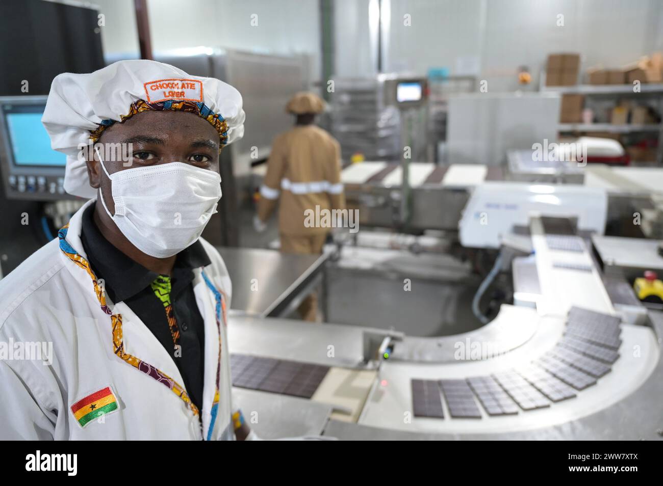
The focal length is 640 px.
The physical width of the white face mask at column 163, row 205 comes out to 0.184 m.
End to end, the white chef hat at column 127, row 99 spans about 0.307 m.
Measured from the camera, the closer of the mask ear loop at column 100, row 185 and the white machine housing at column 525, row 205 is the mask ear loop.
Straight-line distance, the mask ear loop at column 100, row 185 to the white face mask at column 163, row 205: 0.116 m.
